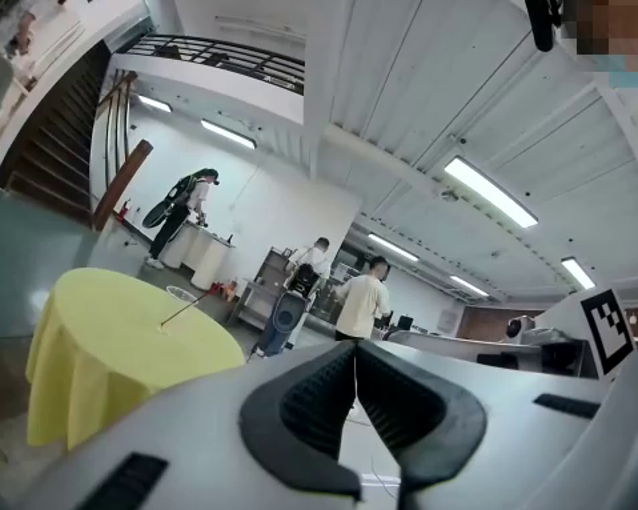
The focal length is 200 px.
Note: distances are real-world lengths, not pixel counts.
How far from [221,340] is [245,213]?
284.5 cm

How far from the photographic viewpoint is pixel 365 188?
3.079m

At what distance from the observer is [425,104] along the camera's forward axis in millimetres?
1337

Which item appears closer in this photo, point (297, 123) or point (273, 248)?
point (297, 123)

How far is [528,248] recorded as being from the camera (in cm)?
208.8

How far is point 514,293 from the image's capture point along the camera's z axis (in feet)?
11.358

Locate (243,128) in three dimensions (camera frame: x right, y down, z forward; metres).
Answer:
(-1.387, -2.169, 3.100)

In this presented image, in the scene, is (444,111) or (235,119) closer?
(444,111)

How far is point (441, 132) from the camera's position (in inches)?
58.88

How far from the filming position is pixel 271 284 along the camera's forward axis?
9.869 feet

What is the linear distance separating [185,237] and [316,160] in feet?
7.203

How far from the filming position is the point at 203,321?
74.2 centimetres

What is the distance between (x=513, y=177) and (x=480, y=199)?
0.552 metres

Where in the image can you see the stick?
(183, 309)

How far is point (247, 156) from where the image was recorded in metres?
3.360

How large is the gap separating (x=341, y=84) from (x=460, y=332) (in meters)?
6.206

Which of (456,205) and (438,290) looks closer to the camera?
(456,205)

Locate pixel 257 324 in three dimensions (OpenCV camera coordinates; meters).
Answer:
(-0.932, 1.038, 2.960)
